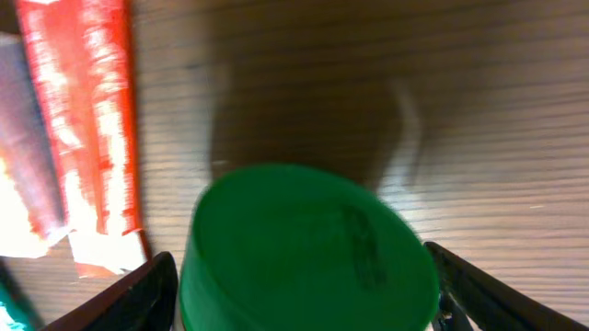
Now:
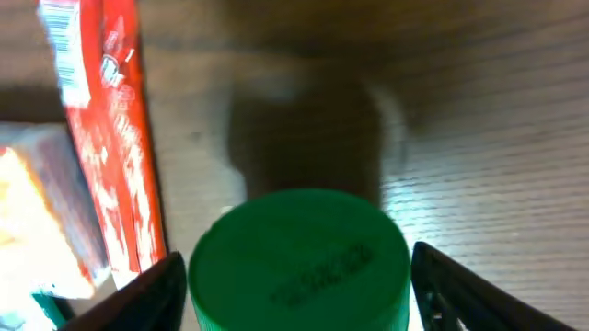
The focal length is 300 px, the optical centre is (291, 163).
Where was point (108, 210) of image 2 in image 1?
[69, 152]
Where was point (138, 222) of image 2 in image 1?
[108, 171]
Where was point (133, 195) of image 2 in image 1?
[104, 137]
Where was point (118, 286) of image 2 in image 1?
[75, 249]
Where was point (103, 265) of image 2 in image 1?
[60, 223]
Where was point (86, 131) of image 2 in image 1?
[47, 43]
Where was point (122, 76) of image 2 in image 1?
out of view
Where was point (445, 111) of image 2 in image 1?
[488, 61]
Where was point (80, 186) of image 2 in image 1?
[34, 119]
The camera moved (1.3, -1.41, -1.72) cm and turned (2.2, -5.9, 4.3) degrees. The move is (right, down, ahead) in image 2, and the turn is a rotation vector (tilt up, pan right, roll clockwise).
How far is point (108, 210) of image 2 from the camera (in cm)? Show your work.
Match in image 1: (69, 152)
Lens distortion: small
Without the rotation = (69, 152) rotated by (-2.2, 5.9, -4.3) degrees = (114, 178)
Disparity in y = 178 - 210 = -32 px
Pixels from centre = 178 - 163 = 15 px
Depth = (focal length * move down - pixels from centre * move ahead) / disparity = (300 * (-1.41) - 15 * (-1.72)) / (-32) = (-423 - (-25.8)) / (-32) = -397.2 / (-32) = 12.4 cm
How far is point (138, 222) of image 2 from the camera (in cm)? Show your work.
Match in image 1: (108, 171)
Lens distortion: small
Without the rotation = (108, 171) rotated by (-2.2, 5.9, -4.3) degrees = (149, 194)
Disparity in y = 194 - 222 = -28 px
Pixels from centre = 194 - 163 = 31 px
Depth = (focal length * move down - pixels from centre * move ahead) / disparity = (300 * (-1.41) - 31 * (-1.72)) / (-28) = (-423 - (-53.32)) / (-28) = -369.68 / (-28) = 13.2 cm
